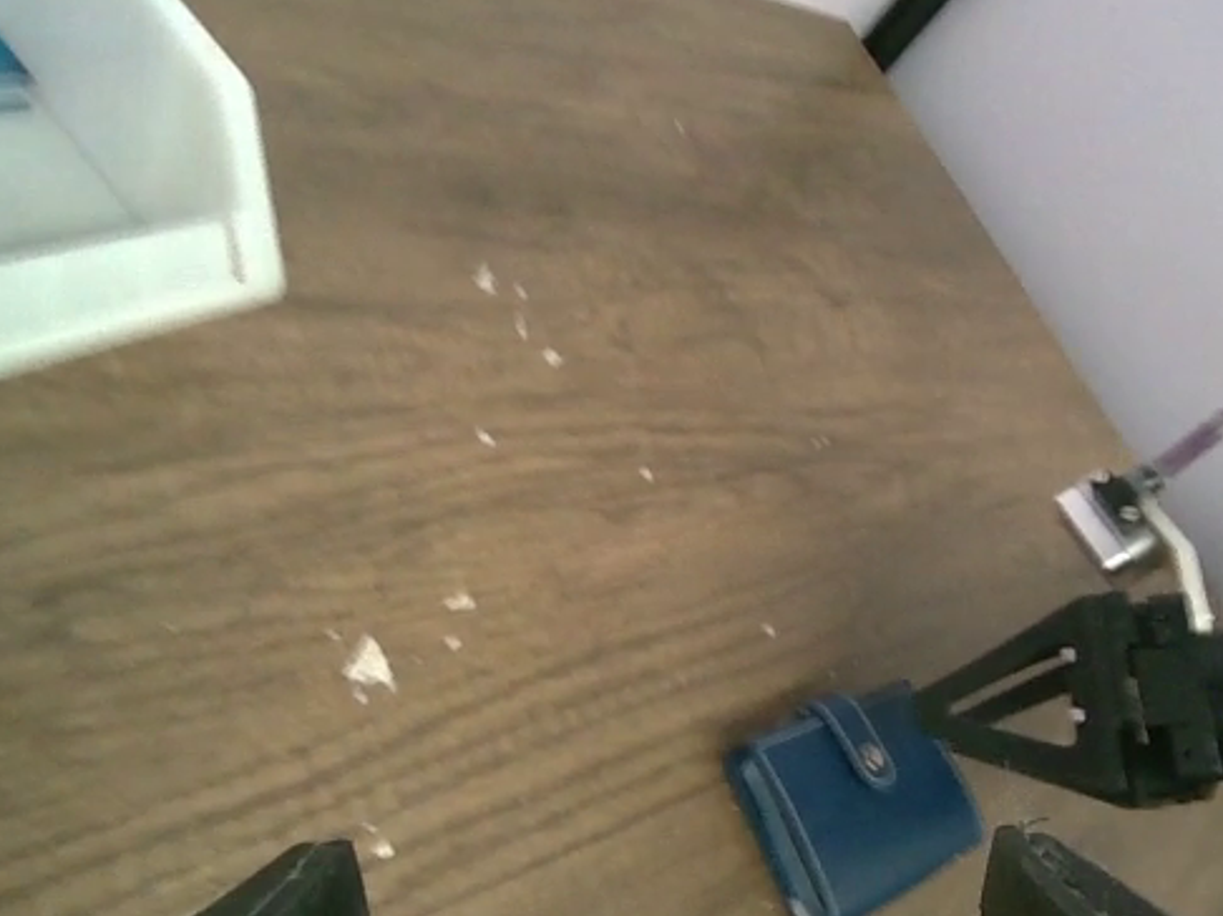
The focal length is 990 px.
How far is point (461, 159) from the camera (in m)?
0.47
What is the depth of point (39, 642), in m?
0.27
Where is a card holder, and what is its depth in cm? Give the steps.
Location: (856, 804)
Opposite edges: (799, 716), (903, 891)
Span in the image = √((903 − 799)² + (891 − 716)²) = 204 px
Physical span ≈ 7.4 cm
Depth = focal length × physical span ÷ span in the image = 990 × 7.4 ÷ 204 = 35.9 cm
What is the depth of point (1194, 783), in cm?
32.1
